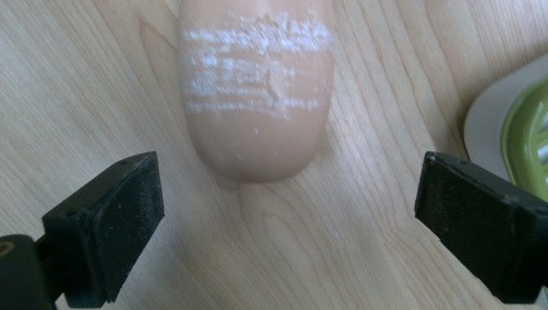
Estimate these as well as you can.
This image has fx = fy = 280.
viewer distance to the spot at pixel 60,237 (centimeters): 5.7
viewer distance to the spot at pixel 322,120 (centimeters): 10.6
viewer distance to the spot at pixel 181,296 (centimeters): 14.0
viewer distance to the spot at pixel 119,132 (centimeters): 11.9
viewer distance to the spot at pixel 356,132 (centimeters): 13.3
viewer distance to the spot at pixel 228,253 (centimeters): 13.8
